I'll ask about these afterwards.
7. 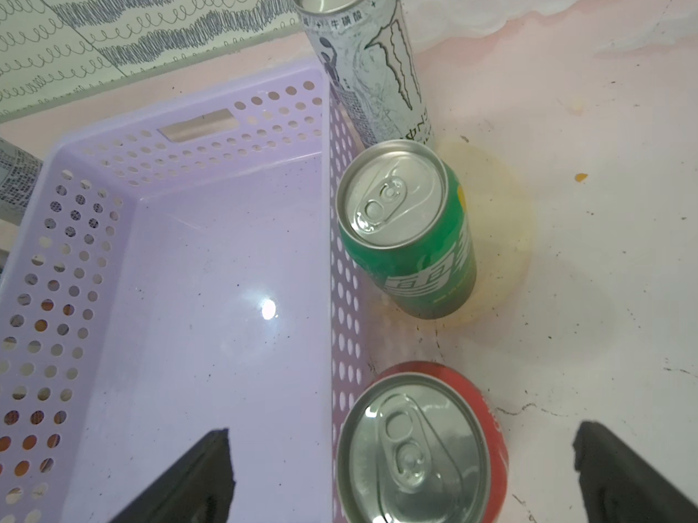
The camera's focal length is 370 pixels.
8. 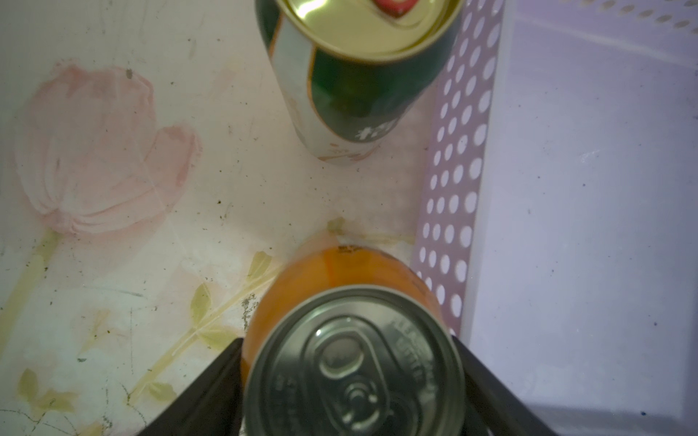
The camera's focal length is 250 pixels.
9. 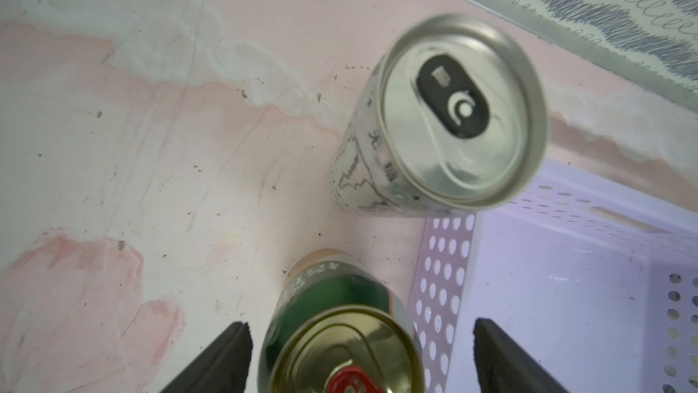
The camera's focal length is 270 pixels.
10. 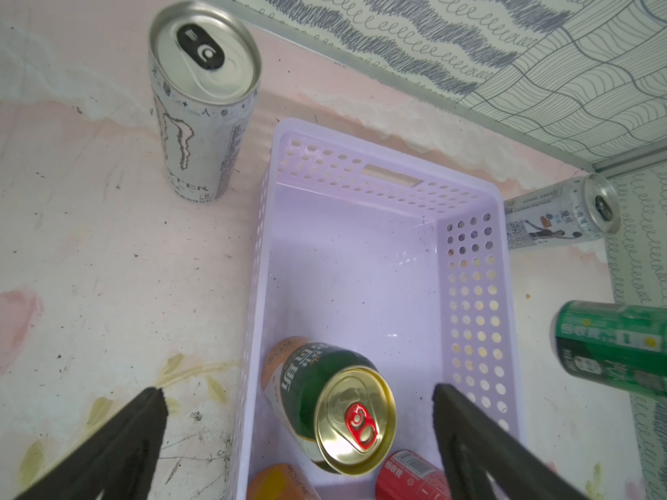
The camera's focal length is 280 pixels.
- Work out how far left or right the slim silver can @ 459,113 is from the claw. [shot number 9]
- right: 0.028m
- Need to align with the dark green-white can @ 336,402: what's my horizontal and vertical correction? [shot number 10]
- right: 0.022m, down: 0.061m
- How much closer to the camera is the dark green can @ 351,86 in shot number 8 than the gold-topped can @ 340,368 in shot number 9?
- 0.022m
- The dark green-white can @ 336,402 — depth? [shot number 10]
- 0.162m
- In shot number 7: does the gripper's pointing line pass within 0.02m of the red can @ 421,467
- no
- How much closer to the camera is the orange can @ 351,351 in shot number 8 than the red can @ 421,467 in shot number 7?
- 0.063m
